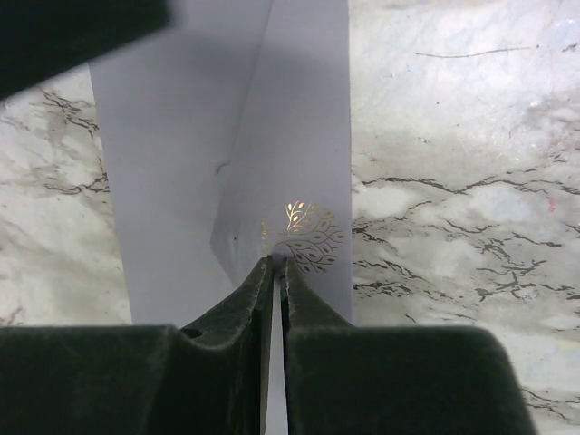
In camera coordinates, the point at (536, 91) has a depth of 4.7 in.
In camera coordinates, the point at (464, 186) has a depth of 5.1 in.
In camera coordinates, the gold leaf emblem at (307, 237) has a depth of 5.8 in.
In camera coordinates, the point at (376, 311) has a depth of 5.9 in.
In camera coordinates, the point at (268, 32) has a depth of 5.3 in.
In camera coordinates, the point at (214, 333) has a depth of 2.9 in.
